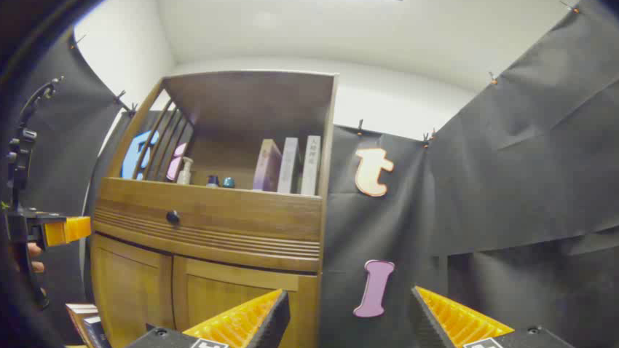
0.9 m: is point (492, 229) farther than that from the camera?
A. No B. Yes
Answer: A. No
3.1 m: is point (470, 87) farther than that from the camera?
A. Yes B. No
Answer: B. No
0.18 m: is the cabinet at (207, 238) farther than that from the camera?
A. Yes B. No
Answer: A. Yes
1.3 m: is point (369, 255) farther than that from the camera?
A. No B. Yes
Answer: A. No
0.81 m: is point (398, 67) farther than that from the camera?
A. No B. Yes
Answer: B. Yes
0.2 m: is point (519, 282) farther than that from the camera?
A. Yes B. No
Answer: A. Yes
